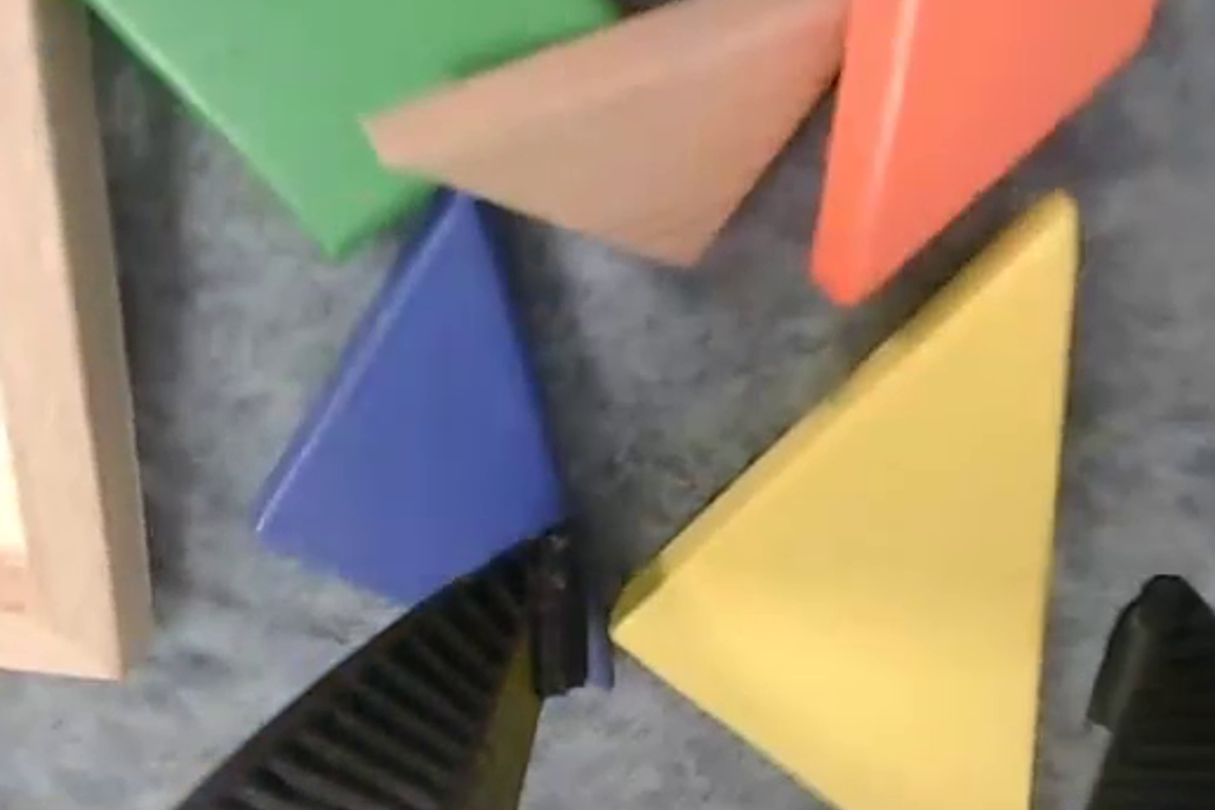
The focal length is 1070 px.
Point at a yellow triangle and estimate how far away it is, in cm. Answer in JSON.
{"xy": [924, 530], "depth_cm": 11.7}
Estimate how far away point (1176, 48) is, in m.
0.10
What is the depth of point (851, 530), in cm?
11.7
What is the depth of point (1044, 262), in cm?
10.1
